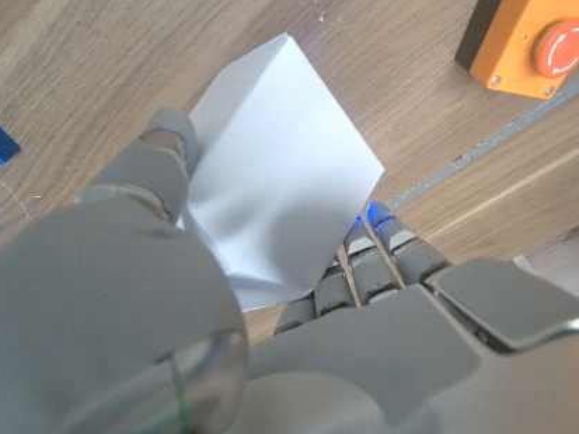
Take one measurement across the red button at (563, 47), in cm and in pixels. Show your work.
Physical size ≈ 3.4 cm
Opposite edges: (556, 24), (570, 68)
Apparent size = √((570 - 556)² + (68 - 24)²) = 46 px
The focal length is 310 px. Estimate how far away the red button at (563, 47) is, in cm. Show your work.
Depth = focal length × physical size / apparent size = 310 × 3.4 / 46 = 22.9 cm
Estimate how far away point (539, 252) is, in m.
0.533
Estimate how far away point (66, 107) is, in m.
0.280
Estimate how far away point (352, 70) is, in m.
0.299
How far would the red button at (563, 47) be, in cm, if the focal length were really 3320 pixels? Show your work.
Depth = focal length × physical size / apparent size = 3320 × 3.4 / 46 = 245.4 cm
